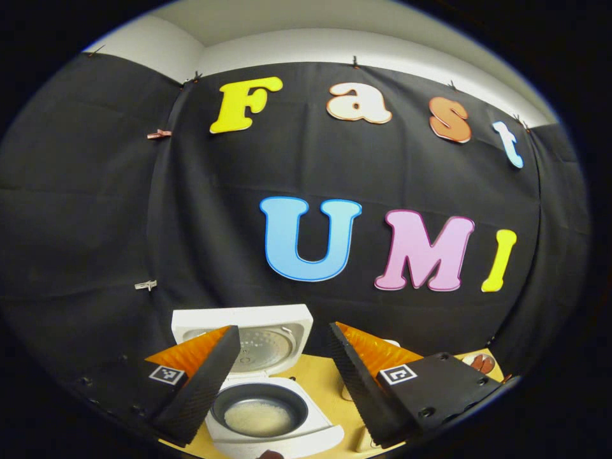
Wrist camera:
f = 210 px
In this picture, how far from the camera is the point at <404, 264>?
61.2cm, roughly.
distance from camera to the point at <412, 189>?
Roughly 59.4cm from the viewpoint.
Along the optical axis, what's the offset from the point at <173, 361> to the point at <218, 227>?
by 60.3cm
